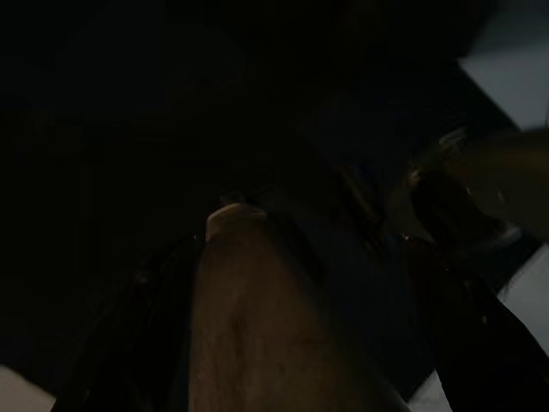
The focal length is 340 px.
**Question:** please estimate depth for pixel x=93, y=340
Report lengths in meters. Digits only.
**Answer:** 0.068

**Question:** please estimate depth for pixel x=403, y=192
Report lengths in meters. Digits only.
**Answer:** 0.327

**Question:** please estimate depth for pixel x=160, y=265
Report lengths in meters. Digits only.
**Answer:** 0.086

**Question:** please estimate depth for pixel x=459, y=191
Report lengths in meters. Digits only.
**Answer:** 0.245

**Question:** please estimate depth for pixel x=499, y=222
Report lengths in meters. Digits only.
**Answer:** 0.248

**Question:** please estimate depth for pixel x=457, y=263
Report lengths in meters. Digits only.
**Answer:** 0.088

